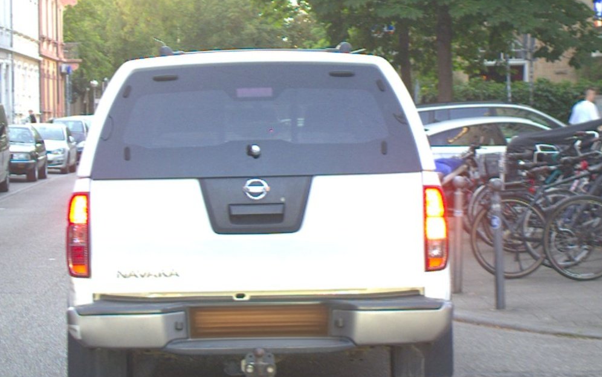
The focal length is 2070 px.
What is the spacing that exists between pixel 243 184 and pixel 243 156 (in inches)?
4.9

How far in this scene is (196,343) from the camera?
356 inches

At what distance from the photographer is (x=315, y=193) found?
9.07 m

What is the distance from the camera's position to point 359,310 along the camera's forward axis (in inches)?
359

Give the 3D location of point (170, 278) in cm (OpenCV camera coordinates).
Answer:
(-57, 39, 904)

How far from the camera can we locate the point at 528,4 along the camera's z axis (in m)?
34.6

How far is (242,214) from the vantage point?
9.05 meters

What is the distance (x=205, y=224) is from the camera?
906 centimetres

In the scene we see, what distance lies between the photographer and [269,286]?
906 centimetres

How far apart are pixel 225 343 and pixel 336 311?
514mm

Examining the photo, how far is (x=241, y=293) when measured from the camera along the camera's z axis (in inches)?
358

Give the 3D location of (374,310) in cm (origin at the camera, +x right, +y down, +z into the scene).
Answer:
(32, 53, 912)

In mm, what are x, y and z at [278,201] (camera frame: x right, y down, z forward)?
(-100, 59, 9147)

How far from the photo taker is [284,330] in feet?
29.9
